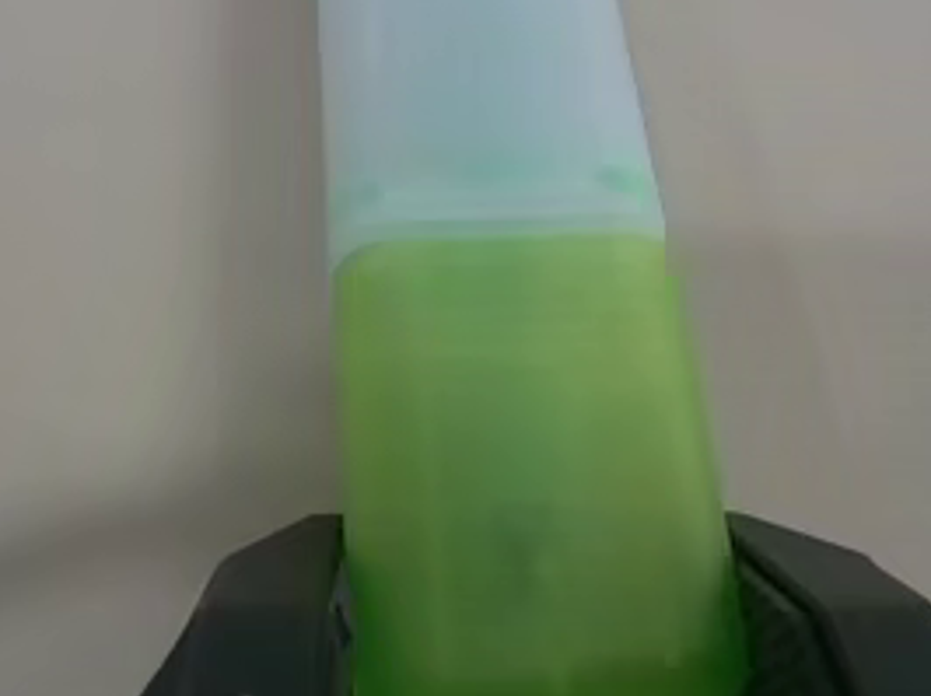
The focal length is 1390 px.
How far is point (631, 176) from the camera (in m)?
0.103
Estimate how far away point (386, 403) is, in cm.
9.4
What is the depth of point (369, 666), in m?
0.087
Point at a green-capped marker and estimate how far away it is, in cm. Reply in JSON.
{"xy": [537, 540], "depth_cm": 8.7}
